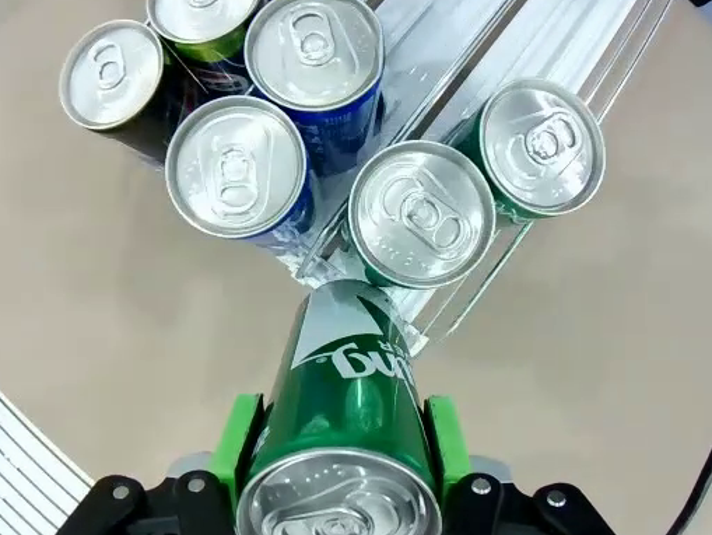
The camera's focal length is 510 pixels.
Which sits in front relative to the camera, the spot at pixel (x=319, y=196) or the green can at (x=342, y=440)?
The green can at (x=342, y=440) is the nearer one.

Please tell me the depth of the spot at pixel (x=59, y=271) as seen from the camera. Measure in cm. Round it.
It's 32 cm away.

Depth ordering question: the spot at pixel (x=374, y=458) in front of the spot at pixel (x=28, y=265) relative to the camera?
Yes.

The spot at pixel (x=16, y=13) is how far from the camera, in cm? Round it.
31 cm from the camera.

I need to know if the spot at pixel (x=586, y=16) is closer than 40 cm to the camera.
Yes.

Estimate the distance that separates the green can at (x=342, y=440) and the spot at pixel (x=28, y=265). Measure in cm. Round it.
They're about 32 cm apart.

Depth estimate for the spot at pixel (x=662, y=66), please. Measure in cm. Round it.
Roughly 31 cm from the viewpoint.

